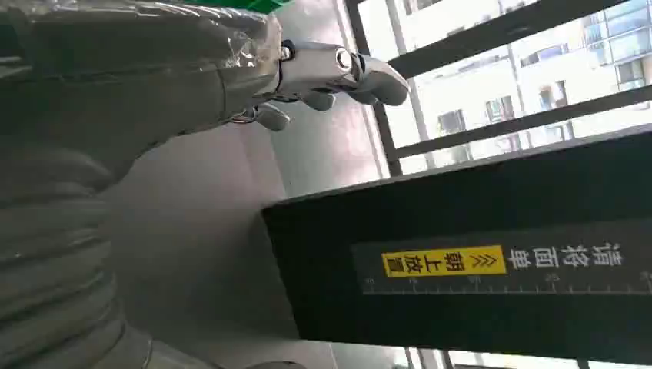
What depth does the camera see point <125, 294> at?
Roughly 8.1 inches.
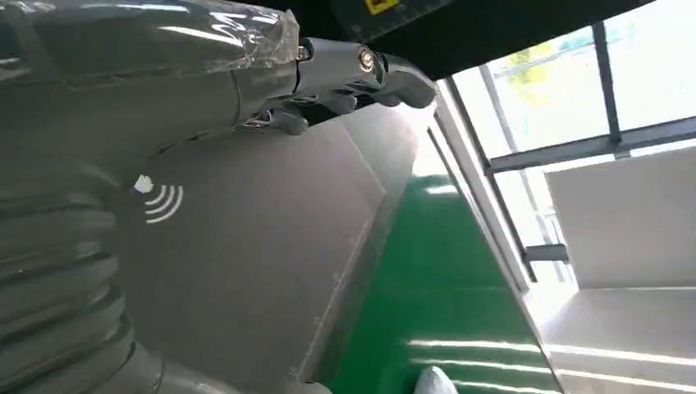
What depth does the camera see point <150, 344> at?
Roughly 8.2 inches.
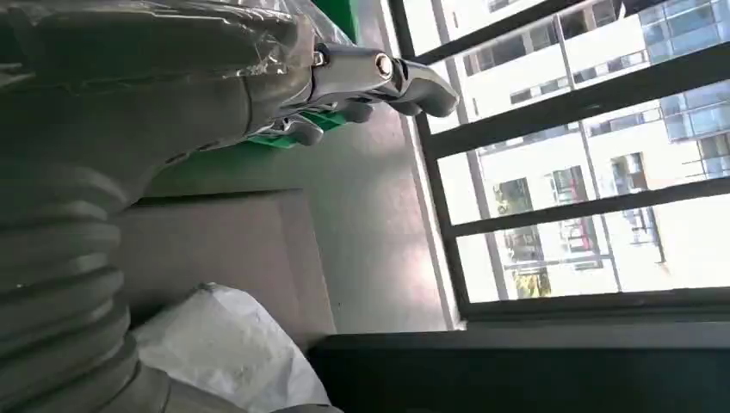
What depth does the camera see point <323, 371> at?
Roughly 12.5 inches.
